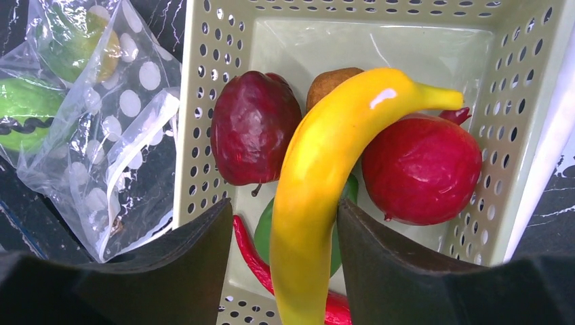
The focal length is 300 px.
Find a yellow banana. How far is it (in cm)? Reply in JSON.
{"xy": [325, 183], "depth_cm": 13.3}
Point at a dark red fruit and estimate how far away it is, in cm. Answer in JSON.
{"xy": [254, 128], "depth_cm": 20.0}
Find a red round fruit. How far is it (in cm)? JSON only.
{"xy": [420, 169], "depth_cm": 17.1}
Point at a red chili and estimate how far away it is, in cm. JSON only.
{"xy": [247, 250], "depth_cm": 27.8}
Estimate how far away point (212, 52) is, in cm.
21.8
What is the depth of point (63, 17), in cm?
26.1
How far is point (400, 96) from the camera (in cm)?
14.0
